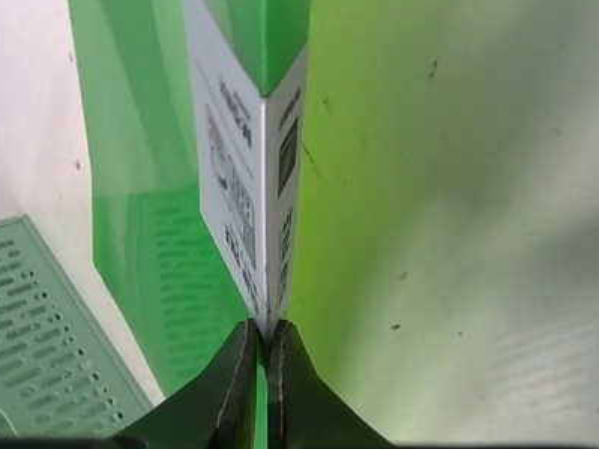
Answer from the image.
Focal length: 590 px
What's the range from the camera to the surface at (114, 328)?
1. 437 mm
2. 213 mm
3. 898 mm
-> 1
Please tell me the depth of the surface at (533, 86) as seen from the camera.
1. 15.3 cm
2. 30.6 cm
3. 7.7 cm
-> 1
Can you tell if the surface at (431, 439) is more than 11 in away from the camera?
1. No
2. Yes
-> 1
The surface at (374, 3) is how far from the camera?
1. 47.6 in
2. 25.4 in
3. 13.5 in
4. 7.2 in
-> 4
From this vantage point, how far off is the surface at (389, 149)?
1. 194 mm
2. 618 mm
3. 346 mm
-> 1
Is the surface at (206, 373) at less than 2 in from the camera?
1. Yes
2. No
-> 2
